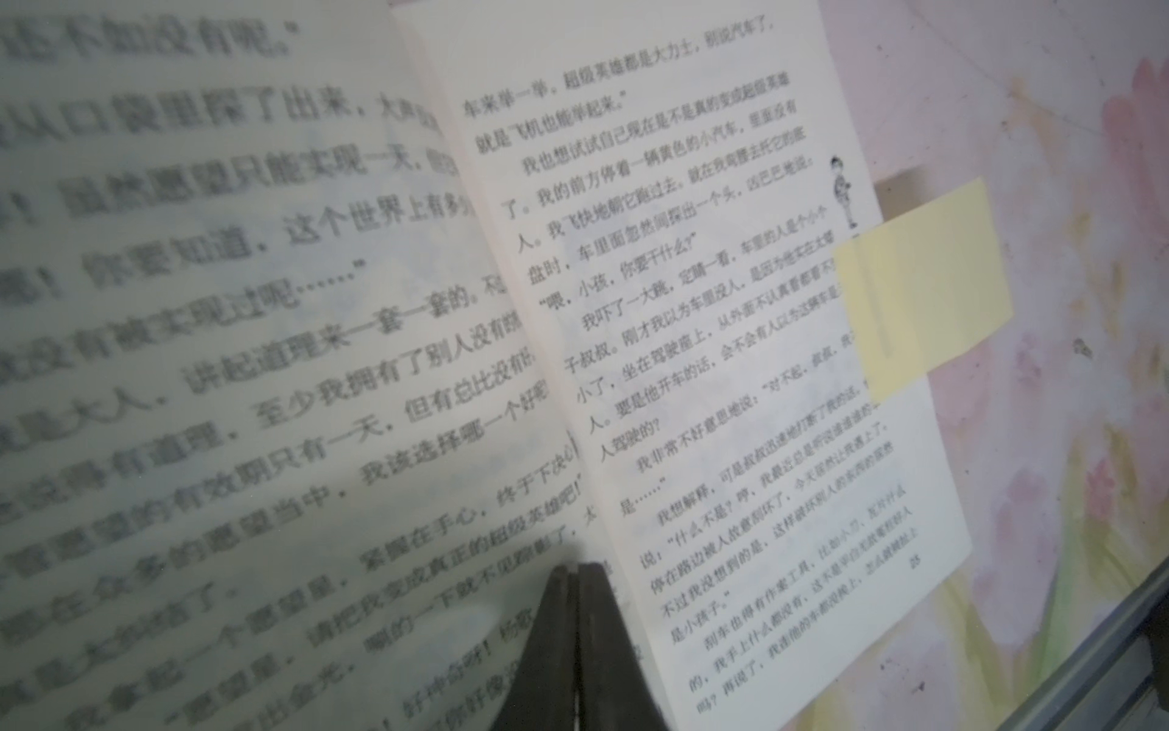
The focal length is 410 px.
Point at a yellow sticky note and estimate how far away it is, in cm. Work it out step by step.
Pixel: (923, 284)
Endpoints: (893, 217), (958, 356)
Apparent size = sqrt((958 - 893)^2 + (356 - 217)^2) = 153 px
Actual size: about 5.2 cm
Distance from the camera = focal length * actual size / apparent size = 410 * 5.2 / 153 = 13.9 cm
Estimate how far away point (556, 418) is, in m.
0.097
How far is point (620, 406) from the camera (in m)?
0.108
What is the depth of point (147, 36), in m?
0.065
